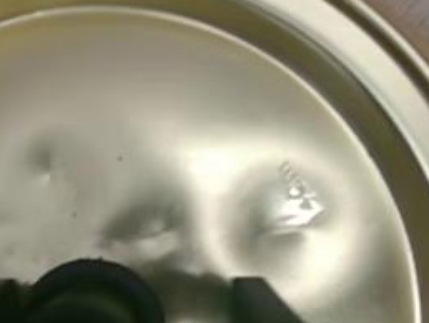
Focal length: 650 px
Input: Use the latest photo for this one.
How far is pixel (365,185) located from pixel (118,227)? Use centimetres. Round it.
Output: 5 centimetres
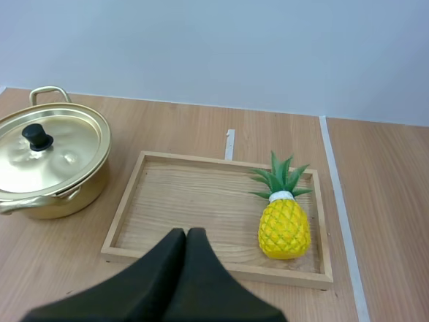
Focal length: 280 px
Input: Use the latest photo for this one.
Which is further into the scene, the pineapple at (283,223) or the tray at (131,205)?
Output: The tray
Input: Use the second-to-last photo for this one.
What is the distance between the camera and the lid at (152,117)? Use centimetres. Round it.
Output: 13 centimetres
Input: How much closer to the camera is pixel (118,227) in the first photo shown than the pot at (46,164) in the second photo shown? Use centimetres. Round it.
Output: 20 centimetres
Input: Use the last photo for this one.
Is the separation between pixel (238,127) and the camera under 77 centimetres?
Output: Yes
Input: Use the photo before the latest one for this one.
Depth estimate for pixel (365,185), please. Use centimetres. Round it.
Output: 14 centimetres
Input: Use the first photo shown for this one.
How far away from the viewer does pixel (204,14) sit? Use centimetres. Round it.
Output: 13 centimetres
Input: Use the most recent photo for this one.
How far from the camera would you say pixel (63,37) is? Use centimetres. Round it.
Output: 46 centimetres
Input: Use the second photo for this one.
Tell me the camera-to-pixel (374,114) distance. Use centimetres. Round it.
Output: 50 centimetres
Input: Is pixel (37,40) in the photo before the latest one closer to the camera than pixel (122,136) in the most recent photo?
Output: Yes
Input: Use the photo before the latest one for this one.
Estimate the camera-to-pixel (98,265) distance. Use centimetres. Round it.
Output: 13 centimetres
